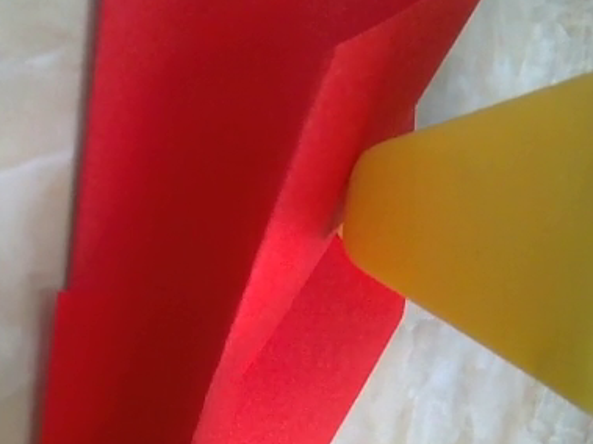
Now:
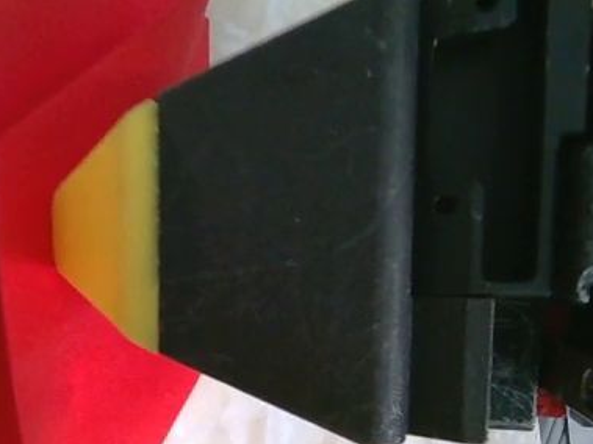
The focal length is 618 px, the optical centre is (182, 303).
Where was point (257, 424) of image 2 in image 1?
[402, 419]
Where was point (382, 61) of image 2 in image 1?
moved
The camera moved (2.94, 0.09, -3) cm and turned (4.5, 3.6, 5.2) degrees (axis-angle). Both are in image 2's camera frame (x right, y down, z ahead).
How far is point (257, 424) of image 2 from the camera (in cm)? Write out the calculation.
Same point in image 1: (402, 419)
Lens distortion: small
Without the rotation = (402, 419) rotated by (-4.5, -3.6, -5.2) degrees = (374, 448)
Parallax in x = 374 - 257 = 117 px
Pixels from centre = 374 - 182 = 192 px
Depth = (focal length × move right - pixels from centre × move ahead) / parallax = (618 × 2.94 - 192 × (-3)) / 117 = (1816.92 - (-576)) / 117 = 2392.92 / 117 = 20.5 cm
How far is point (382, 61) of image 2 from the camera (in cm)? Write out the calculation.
Same point in image 1: it moved, so can't triangulate
Depth ≈ 6.8 cm
